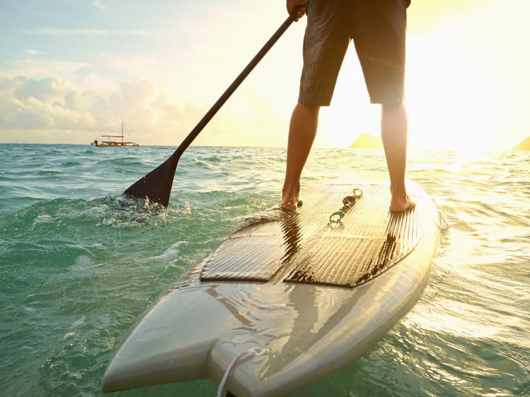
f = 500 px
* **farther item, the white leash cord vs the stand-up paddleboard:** The stand-up paddleboard
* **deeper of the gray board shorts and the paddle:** The paddle
